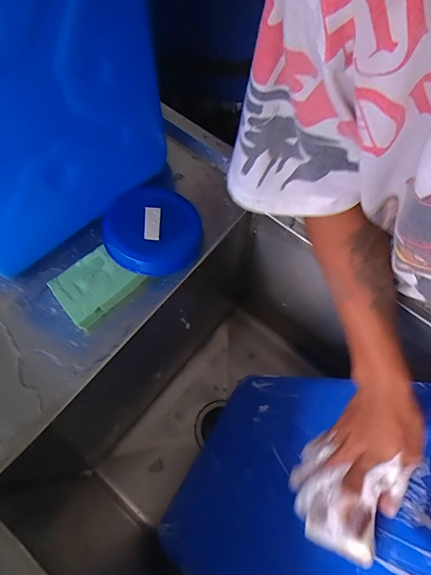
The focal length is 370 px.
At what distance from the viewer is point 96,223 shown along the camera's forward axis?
474mm

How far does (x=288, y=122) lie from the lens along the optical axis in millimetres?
276

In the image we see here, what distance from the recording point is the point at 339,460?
396mm

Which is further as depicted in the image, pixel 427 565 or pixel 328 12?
pixel 427 565

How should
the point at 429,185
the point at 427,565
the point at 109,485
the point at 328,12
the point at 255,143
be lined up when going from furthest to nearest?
1. the point at 109,485
2. the point at 427,565
3. the point at 255,143
4. the point at 429,185
5. the point at 328,12

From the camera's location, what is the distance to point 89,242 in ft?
1.580

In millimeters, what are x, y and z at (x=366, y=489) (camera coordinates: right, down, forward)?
(147, 197, 360)

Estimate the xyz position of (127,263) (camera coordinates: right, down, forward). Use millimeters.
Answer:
(-104, -28, 435)

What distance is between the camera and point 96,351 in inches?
16.65

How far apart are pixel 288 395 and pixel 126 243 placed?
0.343 meters

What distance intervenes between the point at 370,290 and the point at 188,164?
0.305m

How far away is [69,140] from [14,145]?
5.2 centimetres

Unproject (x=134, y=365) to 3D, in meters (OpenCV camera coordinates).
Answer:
(-0.152, 0.144, 0.679)

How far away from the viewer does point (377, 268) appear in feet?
1.240

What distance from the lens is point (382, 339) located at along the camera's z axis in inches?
15.13

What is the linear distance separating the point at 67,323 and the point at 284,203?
28.3cm

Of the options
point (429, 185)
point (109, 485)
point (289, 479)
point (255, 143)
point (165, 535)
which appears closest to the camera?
point (429, 185)

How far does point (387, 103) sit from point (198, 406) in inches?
27.39

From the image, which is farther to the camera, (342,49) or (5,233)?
(5,233)

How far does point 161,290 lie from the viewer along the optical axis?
1.514 ft

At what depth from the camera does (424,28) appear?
0.466 ft

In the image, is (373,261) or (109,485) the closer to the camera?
(373,261)

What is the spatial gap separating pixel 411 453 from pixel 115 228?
0.394 metres
